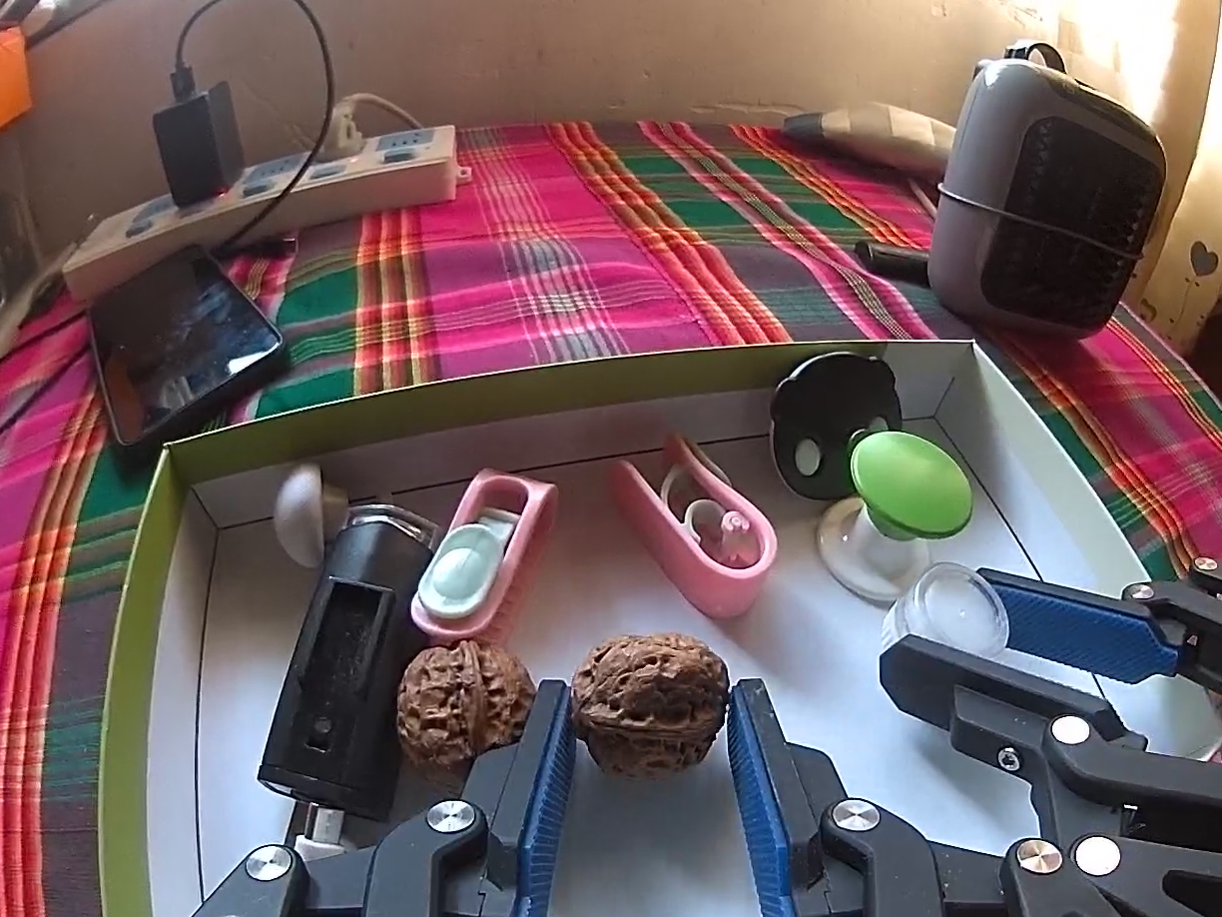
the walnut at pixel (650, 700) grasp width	2.9 cm.
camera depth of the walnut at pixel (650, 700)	10.7 cm.
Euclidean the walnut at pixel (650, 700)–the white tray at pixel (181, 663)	11.2 cm.
